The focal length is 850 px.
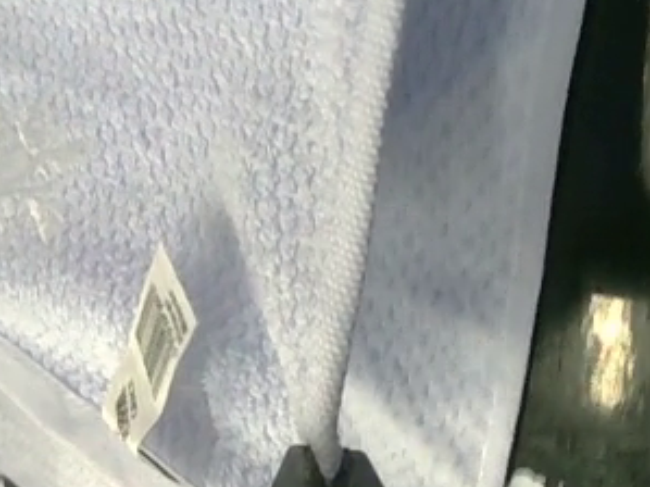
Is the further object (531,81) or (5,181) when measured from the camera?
(5,181)

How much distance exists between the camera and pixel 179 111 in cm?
19.5

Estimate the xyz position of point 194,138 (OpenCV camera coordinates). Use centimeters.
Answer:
(-2.9, -2.3, 19.3)

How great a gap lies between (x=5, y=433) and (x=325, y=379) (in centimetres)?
23.8

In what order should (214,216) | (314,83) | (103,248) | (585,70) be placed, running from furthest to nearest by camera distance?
(103,248) → (214,216) → (314,83) → (585,70)

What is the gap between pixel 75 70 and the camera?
211 millimetres

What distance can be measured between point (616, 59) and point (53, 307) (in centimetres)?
15.3

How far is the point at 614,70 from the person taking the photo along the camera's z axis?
0.14 m

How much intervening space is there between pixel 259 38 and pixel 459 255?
0.06m

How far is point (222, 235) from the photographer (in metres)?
0.19

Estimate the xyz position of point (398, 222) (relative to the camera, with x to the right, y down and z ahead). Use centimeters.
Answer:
(1.5, -0.4, 17.7)

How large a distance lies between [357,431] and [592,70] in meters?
0.10

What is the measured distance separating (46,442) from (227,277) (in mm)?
159

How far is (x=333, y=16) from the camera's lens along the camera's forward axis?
16.5 cm

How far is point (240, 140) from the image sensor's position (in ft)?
0.61

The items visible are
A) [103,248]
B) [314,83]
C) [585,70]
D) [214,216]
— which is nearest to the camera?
[585,70]

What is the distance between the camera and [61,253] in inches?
8.69

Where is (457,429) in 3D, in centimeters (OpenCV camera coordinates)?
(3.0, 4.2, 18.8)

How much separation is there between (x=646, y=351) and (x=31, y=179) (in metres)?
0.15

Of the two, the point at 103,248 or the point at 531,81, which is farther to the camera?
the point at 103,248

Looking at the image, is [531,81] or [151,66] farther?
[151,66]

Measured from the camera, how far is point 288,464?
130mm

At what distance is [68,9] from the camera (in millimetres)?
207
